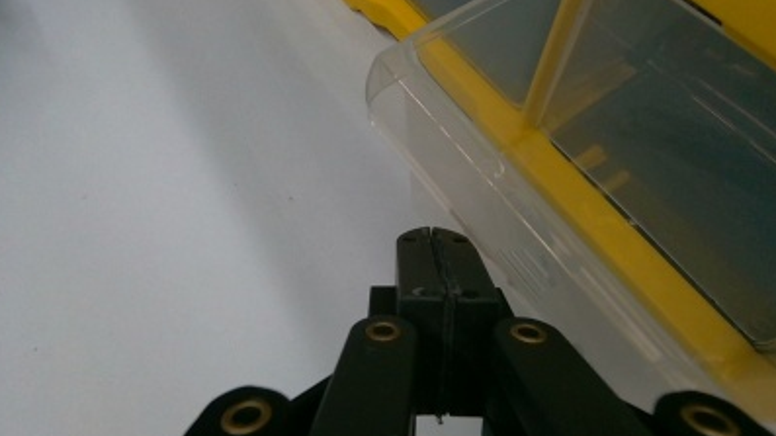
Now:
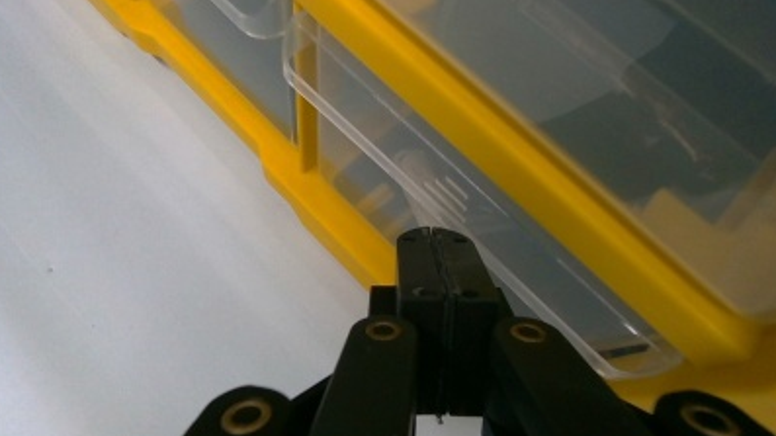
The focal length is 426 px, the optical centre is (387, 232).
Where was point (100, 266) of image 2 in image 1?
[332, 204]
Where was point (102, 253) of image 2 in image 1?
[334, 192]
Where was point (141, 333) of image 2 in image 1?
[364, 263]
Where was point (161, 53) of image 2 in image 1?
[389, 24]
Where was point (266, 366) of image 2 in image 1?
hidden
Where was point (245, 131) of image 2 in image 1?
[464, 90]
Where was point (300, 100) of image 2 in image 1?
[550, 44]
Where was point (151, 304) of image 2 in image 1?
[372, 239]
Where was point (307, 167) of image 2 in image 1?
[528, 121]
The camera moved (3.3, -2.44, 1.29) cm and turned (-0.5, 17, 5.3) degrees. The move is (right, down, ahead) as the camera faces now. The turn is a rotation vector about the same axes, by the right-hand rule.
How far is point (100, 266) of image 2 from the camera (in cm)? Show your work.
In image 1: (332, 204)
Lens distortion: small
Corrected for the turn = (332, 204) rotated by (0.5, -17, -5.3) degrees = (191, 209)
Disparity in x = 191 − 100 = 91 px
Pixels from centre = 191 − 387 = -196 px
Depth = (focal length × move right − pixels from centre × move ahead) ÷ disparity = (426 × 3.3 − (-196) × 1.29) ÷ 91 = (1405.8 − (-252.84)) ÷ 91 = 1658.64 ÷ 91 = 18.2 cm
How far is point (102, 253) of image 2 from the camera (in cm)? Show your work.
In image 1: (334, 192)
Lens distortion: small
Corrected for the turn = (334, 192) rotated by (0.5, -17, -5.3) degrees = (192, 196)
Disparity in x = 192 − 102 = 90 px
Pixels from centre = 192 − 387 = -195 px
Depth = (focal length × move right − pixels from centre × move ahead) ÷ disparity = (426 × 3.3 − (-195) × 1.29) ÷ 90 = (1405.8 − (-251.55)) ÷ 90 = 1657.35 ÷ 90 = 18.4 cm
